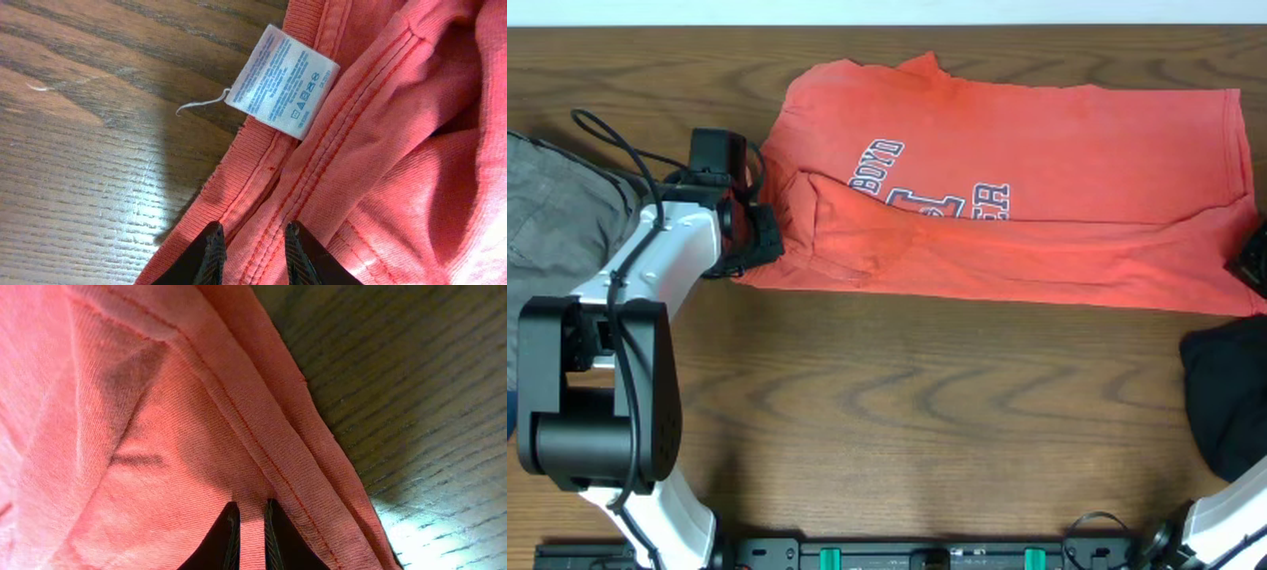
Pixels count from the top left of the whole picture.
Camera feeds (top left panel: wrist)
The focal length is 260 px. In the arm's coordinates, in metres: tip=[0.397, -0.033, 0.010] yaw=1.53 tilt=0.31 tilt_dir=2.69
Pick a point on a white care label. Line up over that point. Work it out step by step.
White care label: at (281, 79)
Where the gripper would land: (249, 220)
Error right in the picture: about 0.013 m
Error up in the picture: about 0.057 m
Picture right, in the arm's axes = (cos(yaw), sin(yaw)) = (cos(1.53), sin(1.53)) = (0.041, 0.999)
Picture up, in the arm's axes = (-sin(yaw), cos(yaw)) = (-0.999, 0.041)
Move = error right * picture right + error up * picture up = 0.013 * (0.041, 0.999) + 0.057 * (-0.999, 0.041) = (-0.056, 0.015) m
Goal = tip + move = (0.397, -0.033) + (-0.056, 0.015) = (0.341, -0.018) m
Distance to move = sqrt((-0.056)^2 + 0.015^2) = 0.058 m
Lined up before the move (within 0.02 m)? 0.058 >= 0.02, so no
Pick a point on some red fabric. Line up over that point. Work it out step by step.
Red fabric: at (396, 158)
Where the gripper would land: (249, 220)
Error right in the picture: about 0.053 m
Error up in the picture: about 0.028 m
Picture right, in the arm's axes = (cos(yaw), sin(yaw)) = (cos(1.53), sin(1.53)) = (0.041, 0.999)
Picture up, in the arm's axes = (-sin(yaw), cos(yaw)) = (-0.999, 0.041)
Move = error right * picture right + error up * picture up = 0.053 * (0.041, 0.999) + 0.028 * (-0.999, 0.041) = (-0.026, 0.054) m
Goal = tip + move = (0.397, -0.033) + (-0.026, 0.054) = (0.371, 0.021) m
Distance to move = sqrt((-0.026)^2 + 0.054^2) = 0.060 m
Lined up before the move (within 0.02 m)? 0.060 >= 0.02, so no
